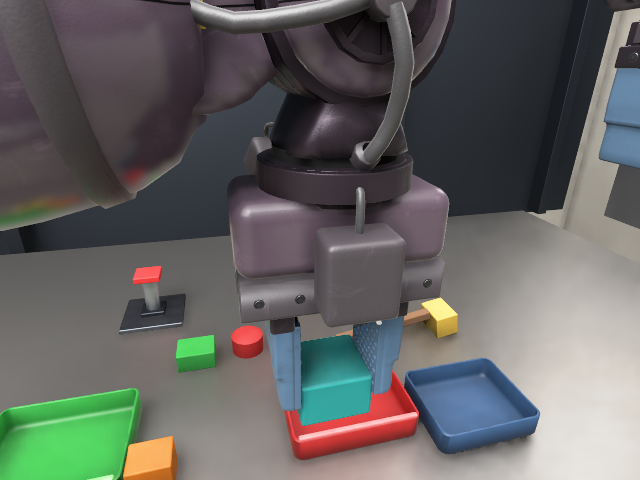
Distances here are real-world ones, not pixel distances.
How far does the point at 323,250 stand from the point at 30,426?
48.4 centimetres

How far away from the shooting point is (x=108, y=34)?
0.308ft

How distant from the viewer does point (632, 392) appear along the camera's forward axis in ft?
1.67

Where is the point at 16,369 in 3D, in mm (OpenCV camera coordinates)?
(-407, 174, 537)

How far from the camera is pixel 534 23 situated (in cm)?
105.9

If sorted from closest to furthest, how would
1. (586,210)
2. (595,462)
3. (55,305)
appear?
(595,462) < (55,305) < (586,210)

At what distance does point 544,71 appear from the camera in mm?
1120

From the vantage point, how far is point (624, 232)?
2.06 m

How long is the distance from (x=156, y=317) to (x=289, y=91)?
554 mm

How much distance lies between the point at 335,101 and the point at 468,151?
1120mm

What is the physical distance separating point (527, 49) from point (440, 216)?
3.795 ft

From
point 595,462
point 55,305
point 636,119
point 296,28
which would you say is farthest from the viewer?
point 55,305

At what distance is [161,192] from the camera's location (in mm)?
989

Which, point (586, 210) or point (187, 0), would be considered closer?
point (187, 0)

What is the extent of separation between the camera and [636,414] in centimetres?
47.6

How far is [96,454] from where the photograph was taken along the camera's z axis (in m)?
0.41

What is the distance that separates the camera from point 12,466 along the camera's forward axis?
40.2cm

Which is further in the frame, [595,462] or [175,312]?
[175,312]

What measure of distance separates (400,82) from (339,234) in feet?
0.19

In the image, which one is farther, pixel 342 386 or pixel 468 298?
pixel 468 298

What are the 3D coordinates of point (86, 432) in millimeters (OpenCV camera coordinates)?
(-257, 212, 440)

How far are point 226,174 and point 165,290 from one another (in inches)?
15.15

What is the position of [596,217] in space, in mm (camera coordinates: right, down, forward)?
(1526, -124, 2206)
